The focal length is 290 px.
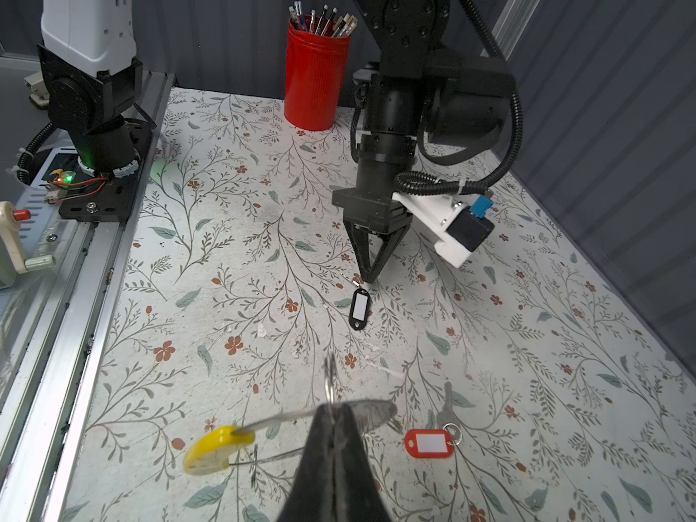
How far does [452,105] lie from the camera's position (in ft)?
0.860

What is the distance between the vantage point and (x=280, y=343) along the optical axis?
1.016 ft

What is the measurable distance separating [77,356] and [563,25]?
91.4 cm

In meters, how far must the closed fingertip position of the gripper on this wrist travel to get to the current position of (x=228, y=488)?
0.202

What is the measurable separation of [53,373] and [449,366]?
38.7cm

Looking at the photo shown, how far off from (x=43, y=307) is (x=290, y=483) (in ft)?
0.922

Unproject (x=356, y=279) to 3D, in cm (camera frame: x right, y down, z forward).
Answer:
(0.9, 2.2, 38.6)

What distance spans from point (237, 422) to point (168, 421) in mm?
57

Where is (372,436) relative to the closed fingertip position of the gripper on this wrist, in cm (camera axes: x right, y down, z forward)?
(2.7, 10.6, 18.4)

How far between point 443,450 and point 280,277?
0.789 feet

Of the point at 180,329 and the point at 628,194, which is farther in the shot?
the point at 628,194

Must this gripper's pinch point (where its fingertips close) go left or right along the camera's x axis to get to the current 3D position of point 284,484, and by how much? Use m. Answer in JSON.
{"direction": "left", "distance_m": 0.047}

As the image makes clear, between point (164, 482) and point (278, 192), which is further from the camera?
point (278, 192)

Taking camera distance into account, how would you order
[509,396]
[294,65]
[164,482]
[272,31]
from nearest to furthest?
[164,482] < [509,396] < [294,65] < [272,31]

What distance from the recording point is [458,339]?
369mm

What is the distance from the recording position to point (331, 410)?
0.292 feet

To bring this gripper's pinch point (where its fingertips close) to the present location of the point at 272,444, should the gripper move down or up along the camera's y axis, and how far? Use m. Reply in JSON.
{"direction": "down", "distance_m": 0.101}

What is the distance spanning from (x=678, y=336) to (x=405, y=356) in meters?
0.454

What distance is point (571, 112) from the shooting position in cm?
58.8

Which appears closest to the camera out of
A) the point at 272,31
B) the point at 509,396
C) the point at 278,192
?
the point at 509,396

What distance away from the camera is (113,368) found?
0.844 ft

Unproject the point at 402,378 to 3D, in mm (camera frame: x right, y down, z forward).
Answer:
(57, 118, 321)

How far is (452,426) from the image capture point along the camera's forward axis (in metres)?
0.304

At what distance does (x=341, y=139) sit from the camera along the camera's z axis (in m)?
0.589

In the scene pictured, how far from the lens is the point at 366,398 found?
0.299 m

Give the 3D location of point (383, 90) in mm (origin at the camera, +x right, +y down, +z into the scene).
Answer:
(31, -146, 266)
